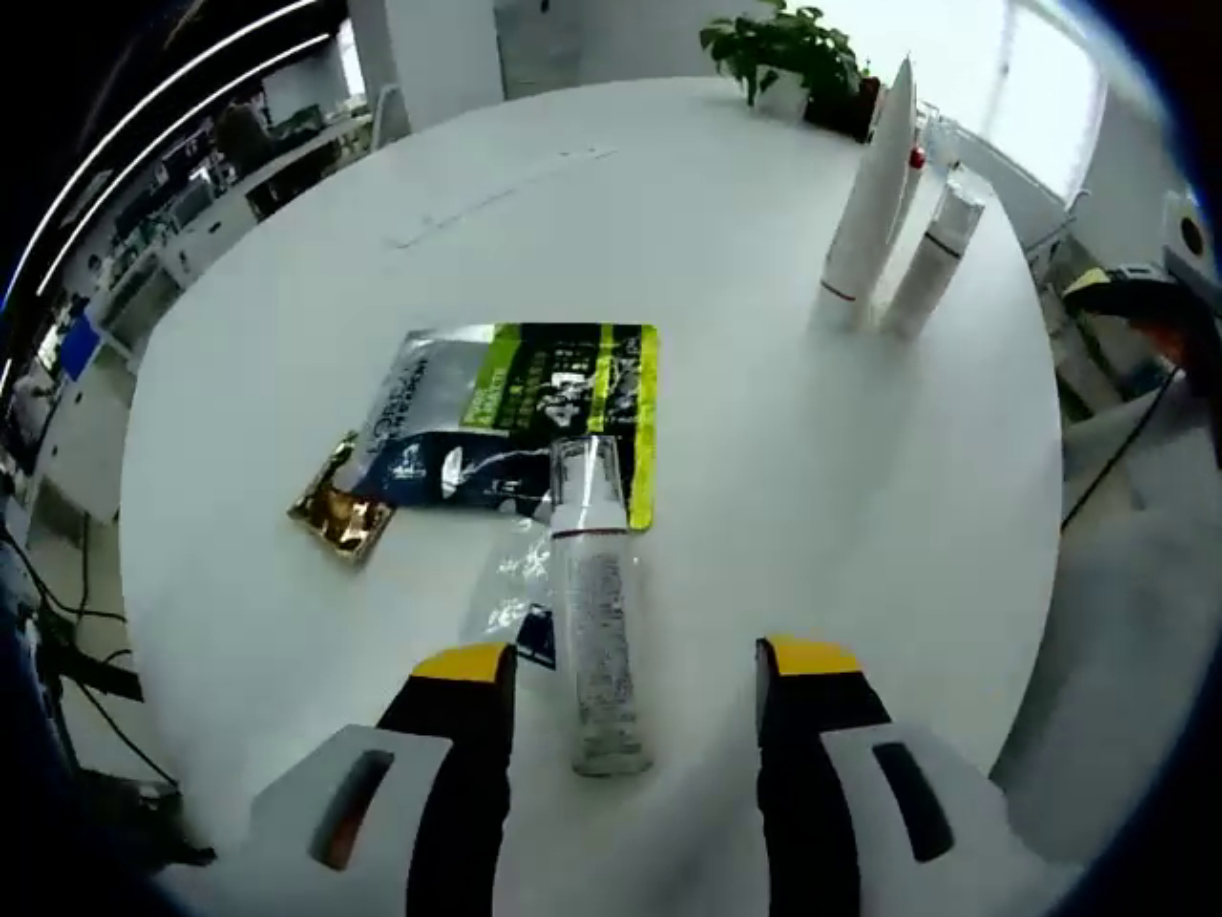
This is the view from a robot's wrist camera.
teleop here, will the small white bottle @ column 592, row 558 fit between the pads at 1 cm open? no
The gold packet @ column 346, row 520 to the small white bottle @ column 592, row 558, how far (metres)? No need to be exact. I get 0.13 m.
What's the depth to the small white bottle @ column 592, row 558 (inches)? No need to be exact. 5 in or so.
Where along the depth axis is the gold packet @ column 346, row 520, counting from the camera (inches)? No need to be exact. Somewhere near 7 in.
